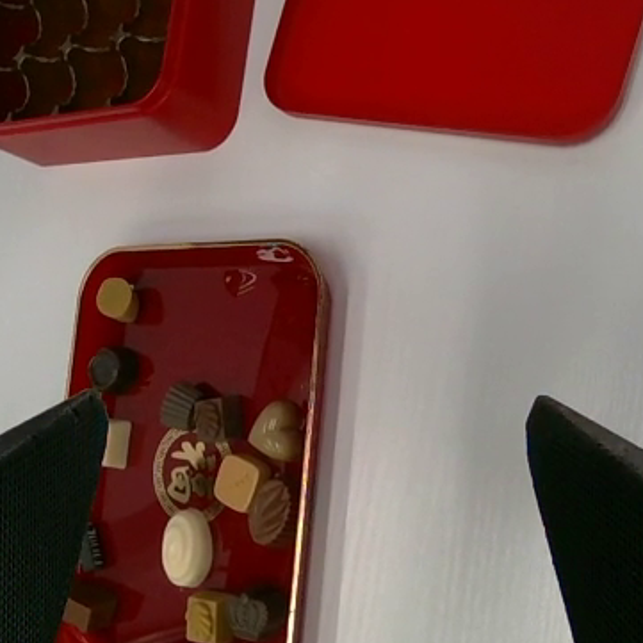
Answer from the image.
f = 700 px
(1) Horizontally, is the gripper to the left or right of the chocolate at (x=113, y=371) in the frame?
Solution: Right.
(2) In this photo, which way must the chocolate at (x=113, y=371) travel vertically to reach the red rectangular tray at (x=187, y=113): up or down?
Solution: Up.
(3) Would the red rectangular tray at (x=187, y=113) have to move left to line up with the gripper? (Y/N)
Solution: N.
